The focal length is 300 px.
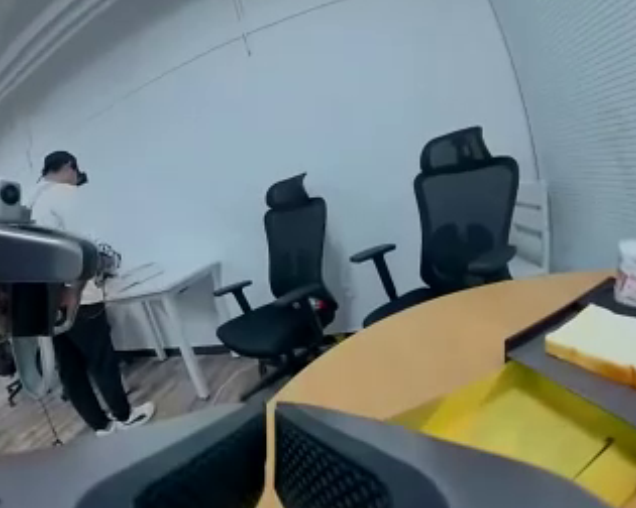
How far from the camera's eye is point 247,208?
1948mm

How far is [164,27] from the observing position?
175.7 centimetres

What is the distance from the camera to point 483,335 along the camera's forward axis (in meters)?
0.493

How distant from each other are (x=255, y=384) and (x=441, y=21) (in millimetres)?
2434

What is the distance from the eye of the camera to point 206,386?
1.728 metres

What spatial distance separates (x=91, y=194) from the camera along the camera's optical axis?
2156 mm

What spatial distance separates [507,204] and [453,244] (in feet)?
1.008

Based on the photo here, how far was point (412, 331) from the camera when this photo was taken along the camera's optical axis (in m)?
0.567

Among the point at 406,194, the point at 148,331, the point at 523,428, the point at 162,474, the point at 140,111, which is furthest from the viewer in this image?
the point at 148,331

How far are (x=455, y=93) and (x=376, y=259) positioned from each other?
3.464 feet

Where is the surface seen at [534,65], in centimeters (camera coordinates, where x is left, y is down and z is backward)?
(-99.8, -84.3, -112.3)

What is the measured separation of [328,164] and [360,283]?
30.23 inches

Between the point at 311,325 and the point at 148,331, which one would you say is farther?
the point at 148,331

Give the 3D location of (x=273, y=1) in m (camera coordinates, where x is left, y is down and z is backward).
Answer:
(0.243, -1.633, -1.614)

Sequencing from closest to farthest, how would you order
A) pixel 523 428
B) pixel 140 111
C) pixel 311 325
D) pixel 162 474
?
pixel 162 474, pixel 523 428, pixel 311 325, pixel 140 111

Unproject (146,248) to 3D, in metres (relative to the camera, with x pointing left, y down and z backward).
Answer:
(1.341, -0.042, -2.157)

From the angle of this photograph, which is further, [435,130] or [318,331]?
[435,130]

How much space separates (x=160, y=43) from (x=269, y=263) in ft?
5.975

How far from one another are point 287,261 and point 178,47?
5.623 ft

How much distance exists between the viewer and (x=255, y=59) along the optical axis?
1.723 meters

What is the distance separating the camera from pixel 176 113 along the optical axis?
188.8 cm

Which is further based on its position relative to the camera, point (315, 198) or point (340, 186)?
point (340, 186)

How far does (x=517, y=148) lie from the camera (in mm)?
1524
